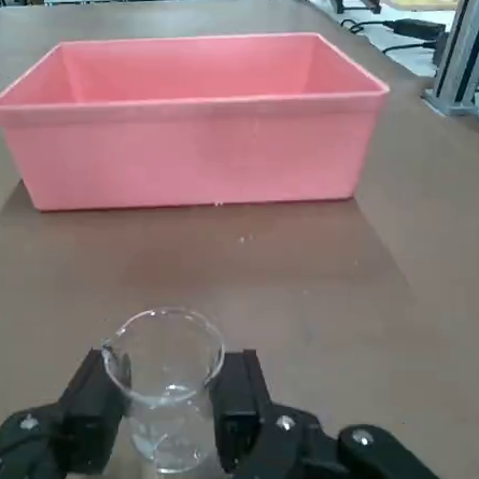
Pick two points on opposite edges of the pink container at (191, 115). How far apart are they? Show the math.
Real size ≈ 30.1 cm
Edges: (2, 128), (378, 113)
Size in pixels = √((378 − 2)² + (128 − 113)²) = 376 px
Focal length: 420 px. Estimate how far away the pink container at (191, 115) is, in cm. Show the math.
Distance from the camera = focal length × real size / size in pixels = 420 × 30.1 / 376 = 33.6 cm
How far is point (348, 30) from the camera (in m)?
1.033
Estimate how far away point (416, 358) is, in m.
0.246
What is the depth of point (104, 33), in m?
1.091
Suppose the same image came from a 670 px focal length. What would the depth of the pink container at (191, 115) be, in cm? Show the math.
Distance from the camera = focal length × real size / size in pixels = 670 × 30.1 / 376 = 53.6 cm
